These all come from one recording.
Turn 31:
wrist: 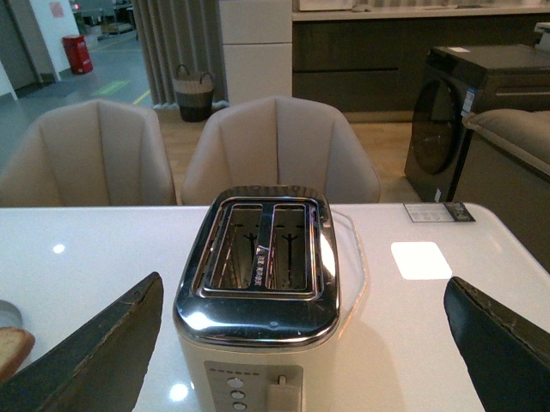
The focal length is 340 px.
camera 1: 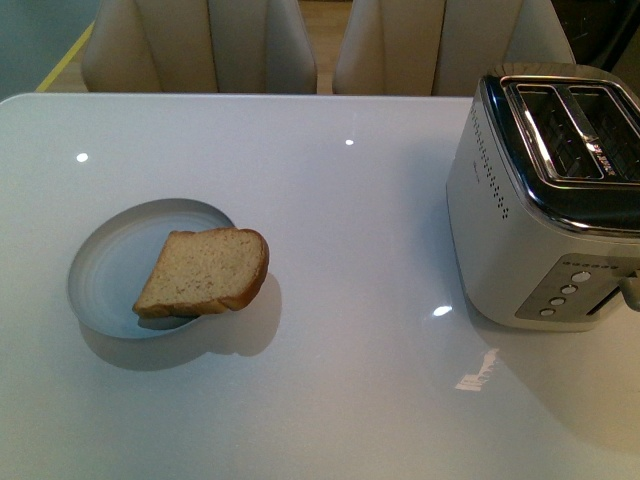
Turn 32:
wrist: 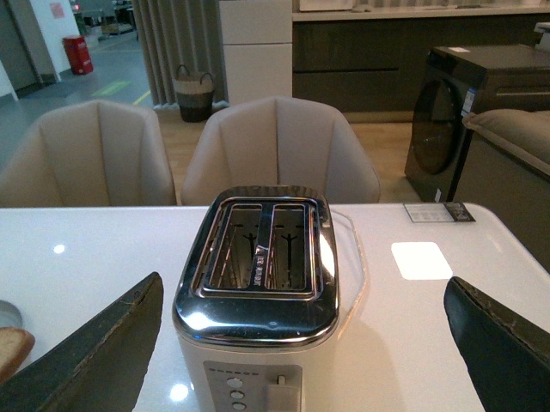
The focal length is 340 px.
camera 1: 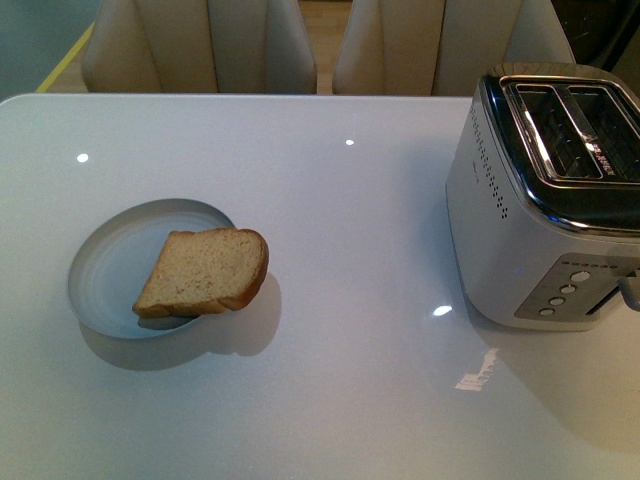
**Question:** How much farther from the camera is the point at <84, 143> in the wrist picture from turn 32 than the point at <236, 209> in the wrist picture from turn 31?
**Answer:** 52 centimeters.

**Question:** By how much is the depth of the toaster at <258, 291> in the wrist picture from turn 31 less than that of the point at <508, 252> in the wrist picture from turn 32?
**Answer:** 33 centimeters.

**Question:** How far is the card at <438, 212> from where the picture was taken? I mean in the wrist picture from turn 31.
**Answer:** 75 centimeters.

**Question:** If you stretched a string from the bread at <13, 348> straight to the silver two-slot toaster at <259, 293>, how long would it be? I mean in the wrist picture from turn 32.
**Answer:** 34 centimeters.

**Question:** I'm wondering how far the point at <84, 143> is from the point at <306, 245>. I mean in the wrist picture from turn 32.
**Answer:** 85 centimeters.

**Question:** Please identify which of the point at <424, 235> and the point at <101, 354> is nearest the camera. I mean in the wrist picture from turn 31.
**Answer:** The point at <101, 354>.

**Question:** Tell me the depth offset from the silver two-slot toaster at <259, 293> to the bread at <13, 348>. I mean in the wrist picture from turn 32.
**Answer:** 11 centimeters.

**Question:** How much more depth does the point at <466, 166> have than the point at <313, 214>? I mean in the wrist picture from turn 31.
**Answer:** 125 centimeters.

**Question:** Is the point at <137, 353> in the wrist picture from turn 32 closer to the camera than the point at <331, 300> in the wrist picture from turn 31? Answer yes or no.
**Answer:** Yes.

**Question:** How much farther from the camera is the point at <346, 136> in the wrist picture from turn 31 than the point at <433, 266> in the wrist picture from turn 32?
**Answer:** 27 centimeters.

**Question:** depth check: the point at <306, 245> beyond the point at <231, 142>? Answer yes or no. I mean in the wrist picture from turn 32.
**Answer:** No.

